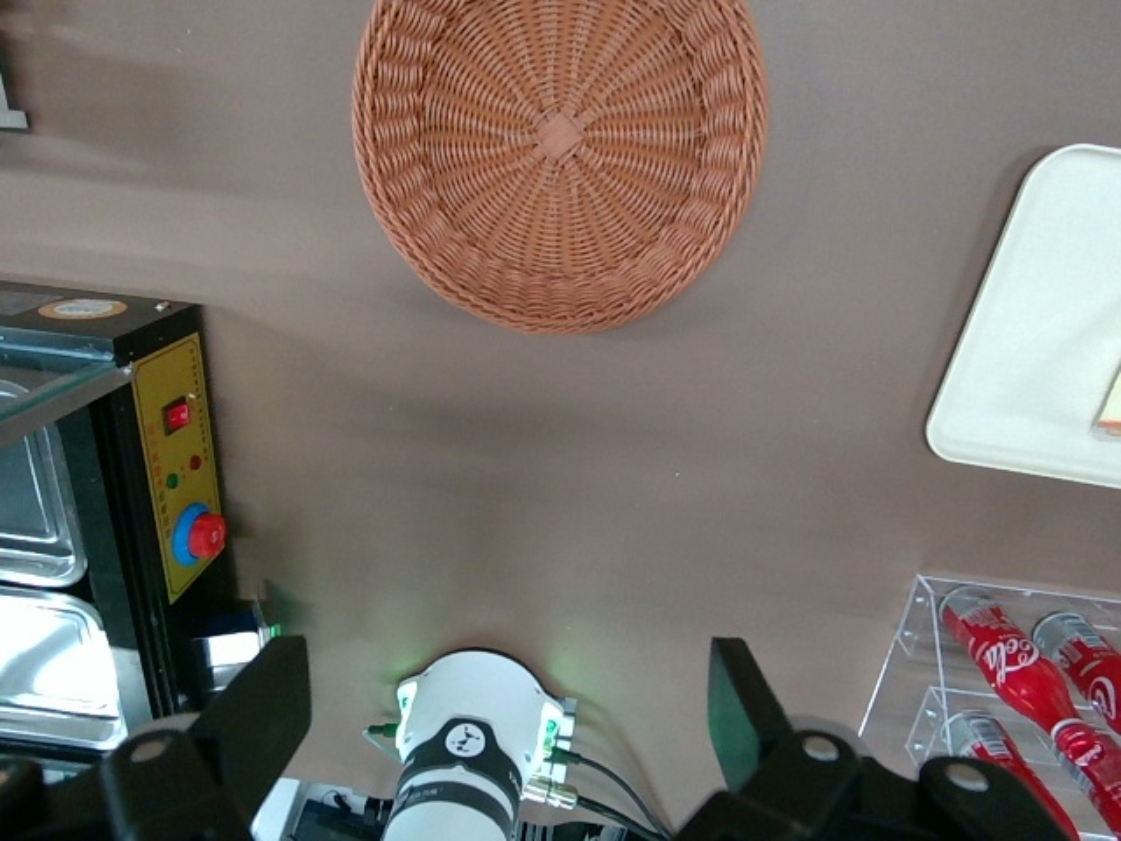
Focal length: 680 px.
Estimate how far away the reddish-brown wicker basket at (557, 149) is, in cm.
49.1
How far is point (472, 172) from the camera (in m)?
0.535
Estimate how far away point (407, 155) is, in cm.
52.2
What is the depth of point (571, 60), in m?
0.501
